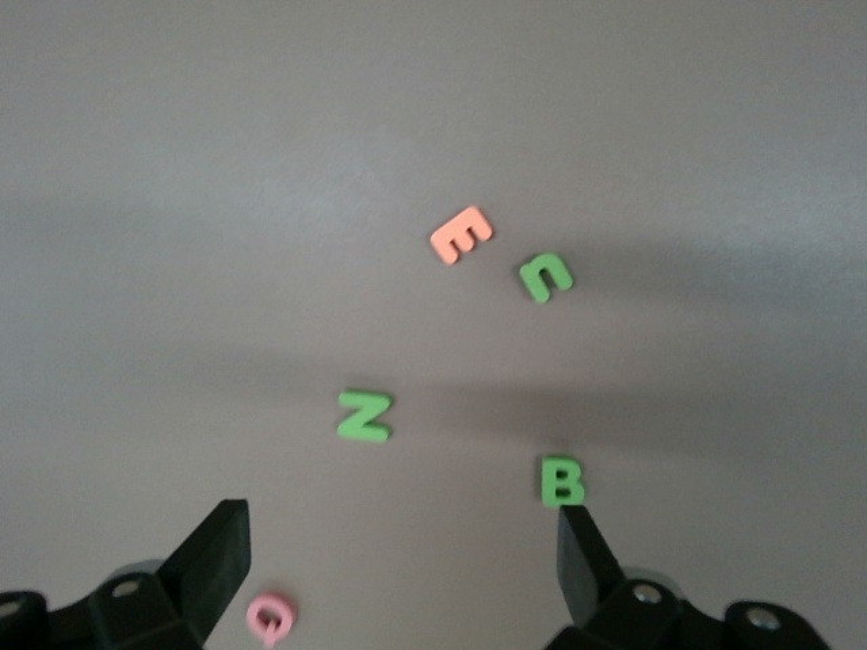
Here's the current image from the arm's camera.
Q: Compared with panning right, does panning the camera left carry less or more chance of the pink letter @ [271, 616] blocking the middle of the view?
[A] less
[B] more
A: B
Q: Would taping a card over the left half of the image leave the pink letter @ [271, 616] mostly uncovered?
[A] yes
[B] no
A: B
Q: In a y-up frame laid over the photo, is the y component of the offset vector from the pink letter @ [271, 616] toward the curved green letter @ [547, 263] positive or negative?
[A] negative
[B] positive
A: B
Q: If detections are sorted by top-left-origin y in ascending order, which comes first, the curved green letter @ [547, 263] or the pink letter @ [271, 616]?
[A] the curved green letter
[B] the pink letter
A: A
